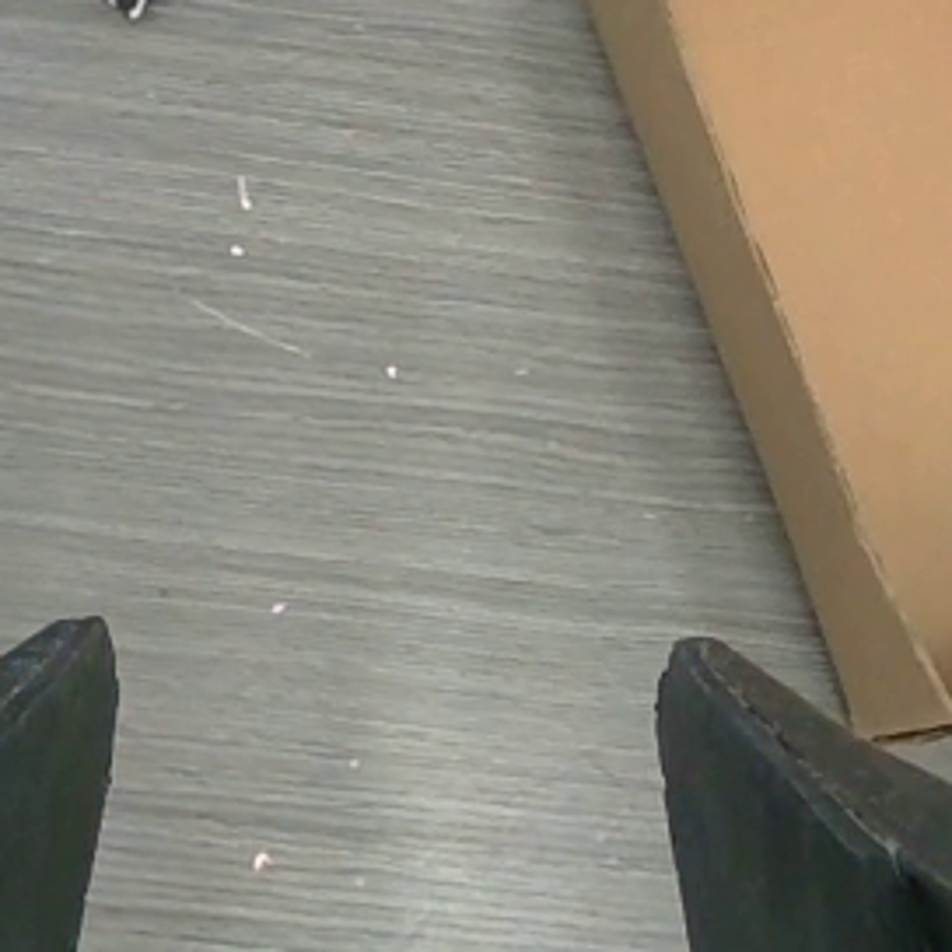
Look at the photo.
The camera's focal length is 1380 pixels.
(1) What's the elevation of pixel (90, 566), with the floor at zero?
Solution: About 0.0 cm
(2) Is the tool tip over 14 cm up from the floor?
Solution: Yes
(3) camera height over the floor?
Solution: About 36.7 cm
